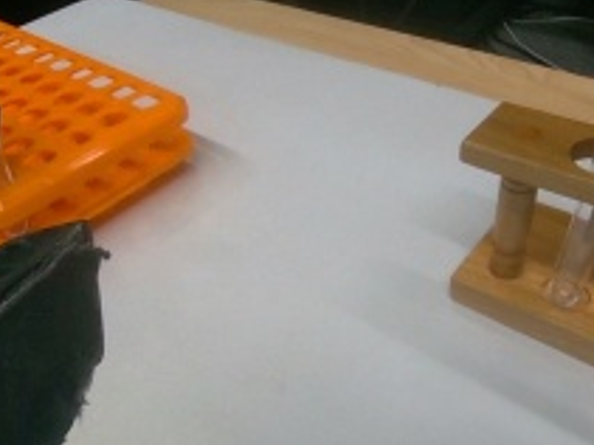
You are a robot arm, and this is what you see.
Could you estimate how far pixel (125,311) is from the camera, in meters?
0.292

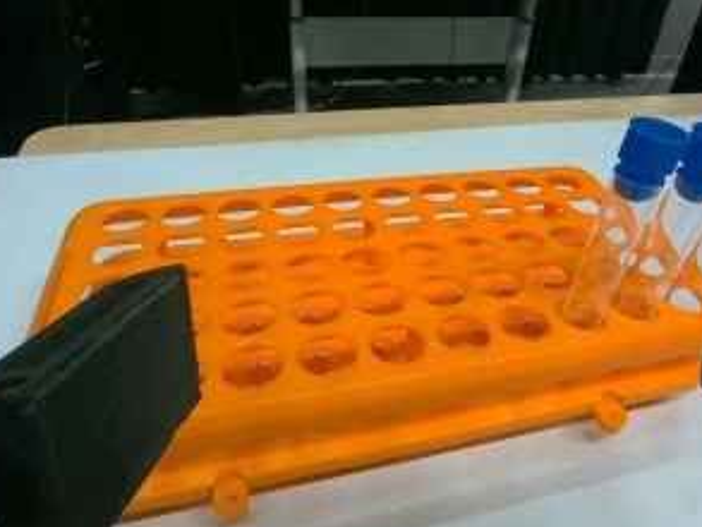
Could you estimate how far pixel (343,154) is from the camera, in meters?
0.376

